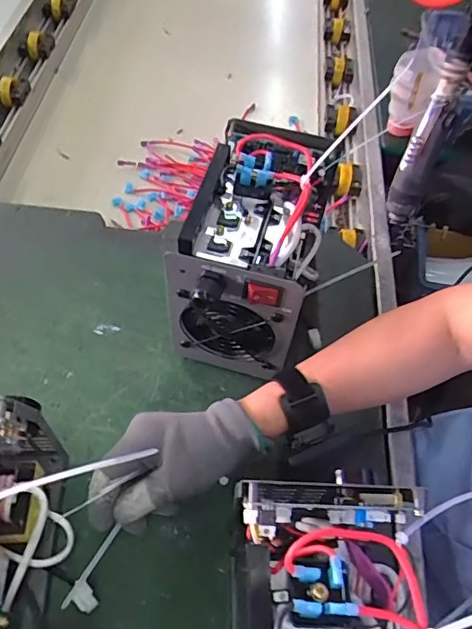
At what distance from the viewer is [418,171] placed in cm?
60.4

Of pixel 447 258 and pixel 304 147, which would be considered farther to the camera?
pixel 447 258

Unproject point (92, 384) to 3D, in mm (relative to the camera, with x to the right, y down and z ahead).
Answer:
(-149, 73, 513)

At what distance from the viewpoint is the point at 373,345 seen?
1.353ft

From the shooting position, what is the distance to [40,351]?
53.0 centimetres

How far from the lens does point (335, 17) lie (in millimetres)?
997

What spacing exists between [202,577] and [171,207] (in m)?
0.536

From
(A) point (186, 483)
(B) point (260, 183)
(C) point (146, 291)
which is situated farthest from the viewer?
(C) point (146, 291)

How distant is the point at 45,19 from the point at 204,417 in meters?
0.953

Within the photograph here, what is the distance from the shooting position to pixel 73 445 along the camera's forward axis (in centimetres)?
47.6

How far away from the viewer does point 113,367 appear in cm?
52.5

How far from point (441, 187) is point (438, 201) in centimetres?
2.1

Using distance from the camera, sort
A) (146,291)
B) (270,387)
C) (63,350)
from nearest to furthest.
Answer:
1. (270,387)
2. (63,350)
3. (146,291)

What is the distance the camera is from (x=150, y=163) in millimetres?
841

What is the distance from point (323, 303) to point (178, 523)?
0.911 feet

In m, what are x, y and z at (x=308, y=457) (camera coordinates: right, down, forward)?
(0.062, 0.122, 0.428)

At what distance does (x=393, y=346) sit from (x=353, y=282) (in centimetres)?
16.0

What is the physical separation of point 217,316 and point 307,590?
233 millimetres

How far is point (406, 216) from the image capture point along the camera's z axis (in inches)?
25.70

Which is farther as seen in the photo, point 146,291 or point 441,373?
point 146,291

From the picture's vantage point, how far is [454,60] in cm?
53.2

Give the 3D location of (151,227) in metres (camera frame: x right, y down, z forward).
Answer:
(-0.126, -0.129, 0.752)

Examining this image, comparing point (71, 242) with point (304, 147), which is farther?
point (71, 242)
